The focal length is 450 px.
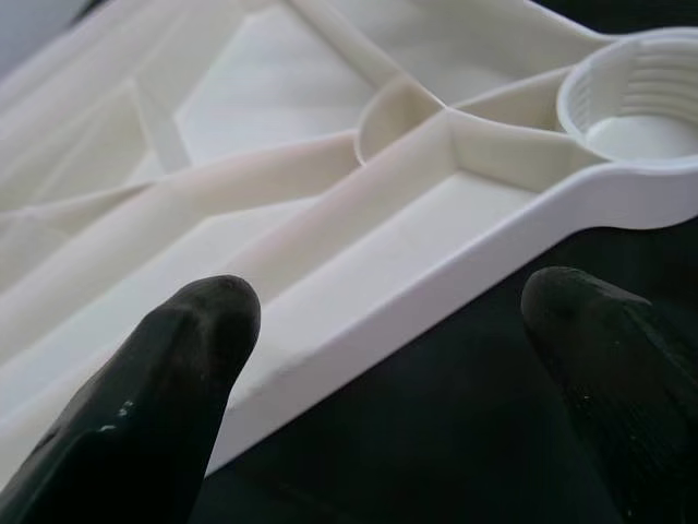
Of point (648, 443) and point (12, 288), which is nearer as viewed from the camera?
point (648, 443)

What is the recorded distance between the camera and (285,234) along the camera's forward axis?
149mm

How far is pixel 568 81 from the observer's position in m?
0.129

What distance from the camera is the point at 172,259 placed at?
0.591 feet

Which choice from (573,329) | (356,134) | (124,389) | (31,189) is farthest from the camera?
(31,189)

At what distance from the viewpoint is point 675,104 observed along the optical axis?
0.134 metres

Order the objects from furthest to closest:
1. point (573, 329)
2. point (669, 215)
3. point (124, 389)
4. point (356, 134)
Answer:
point (356, 134)
point (669, 215)
point (573, 329)
point (124, 389)

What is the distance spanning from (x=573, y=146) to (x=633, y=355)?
7.1 centimetres

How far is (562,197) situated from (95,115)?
232mm

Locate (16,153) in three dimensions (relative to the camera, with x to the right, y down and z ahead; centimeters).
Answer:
(-17.6, -5.9, 23.0)

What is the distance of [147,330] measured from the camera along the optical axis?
0.070m

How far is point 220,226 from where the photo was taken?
0.179m

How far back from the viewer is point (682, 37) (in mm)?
124

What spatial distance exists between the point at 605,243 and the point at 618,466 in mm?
81

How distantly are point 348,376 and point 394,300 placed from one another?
3.0cm

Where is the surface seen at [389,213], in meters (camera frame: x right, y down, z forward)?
(0.012, -0.018, 0.151)

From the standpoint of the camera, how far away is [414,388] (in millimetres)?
128

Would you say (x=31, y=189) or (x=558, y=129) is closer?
(x=558, y=129)

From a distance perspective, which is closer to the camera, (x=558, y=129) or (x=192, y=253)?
(x=558, y=129)

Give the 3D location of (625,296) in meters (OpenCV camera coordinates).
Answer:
(0.045, 0.005, 0.074)

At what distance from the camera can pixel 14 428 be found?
6.12 inches

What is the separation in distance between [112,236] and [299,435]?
0.388ft

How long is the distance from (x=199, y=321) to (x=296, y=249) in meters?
0.076
